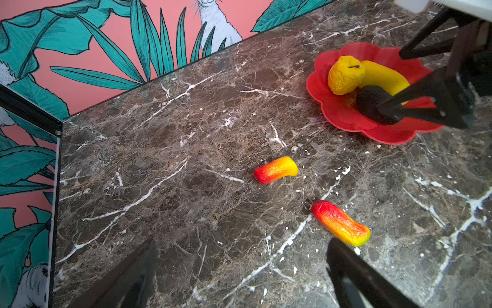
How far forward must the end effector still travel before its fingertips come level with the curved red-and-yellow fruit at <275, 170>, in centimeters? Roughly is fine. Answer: Something like 21 cm.
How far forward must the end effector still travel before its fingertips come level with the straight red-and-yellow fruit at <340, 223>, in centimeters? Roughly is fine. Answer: Something like 13 cm.
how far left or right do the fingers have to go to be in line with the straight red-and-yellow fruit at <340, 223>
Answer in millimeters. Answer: My estimate is 154 mm right.
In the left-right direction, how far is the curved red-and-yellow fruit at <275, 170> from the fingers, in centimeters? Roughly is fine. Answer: 7 cm right.
